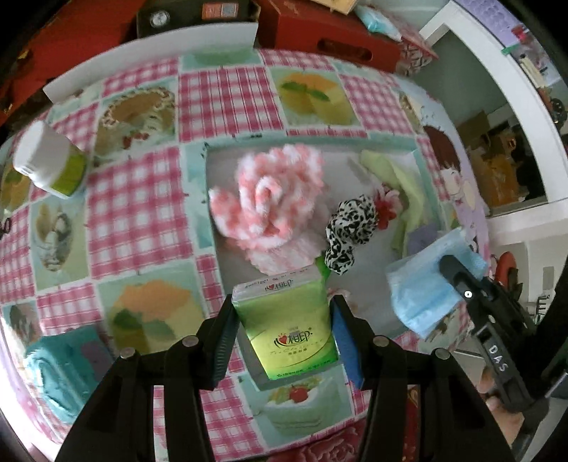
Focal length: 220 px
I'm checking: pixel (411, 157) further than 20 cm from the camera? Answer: Yes
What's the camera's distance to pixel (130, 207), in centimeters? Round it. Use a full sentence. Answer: In camera coordinates, pixel (130, 207) has a depth of 18 cm.
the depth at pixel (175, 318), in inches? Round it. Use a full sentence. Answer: Pixel (175, 318) sits 7 in from the camera.
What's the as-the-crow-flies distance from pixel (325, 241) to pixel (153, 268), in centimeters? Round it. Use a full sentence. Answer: From pixel (325, 241) to pixel (153, 268) it is 16 cm.
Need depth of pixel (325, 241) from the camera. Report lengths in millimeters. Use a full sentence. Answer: Relative to the camera, pixel (325, 241) sits at a depth of 195 mm.
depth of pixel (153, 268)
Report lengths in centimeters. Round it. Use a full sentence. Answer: Measured from the camera, pixel (153, 268) is 18 cm away.
